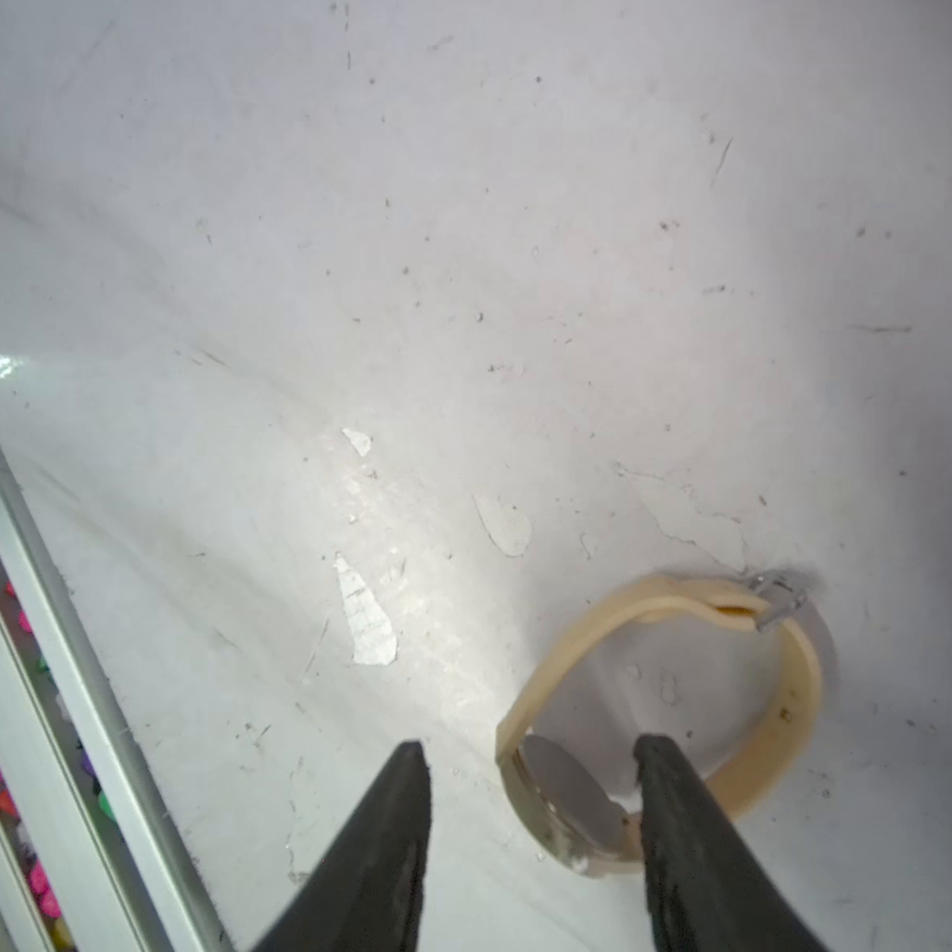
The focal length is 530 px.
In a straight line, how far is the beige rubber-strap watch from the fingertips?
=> approx. 32 millimeters
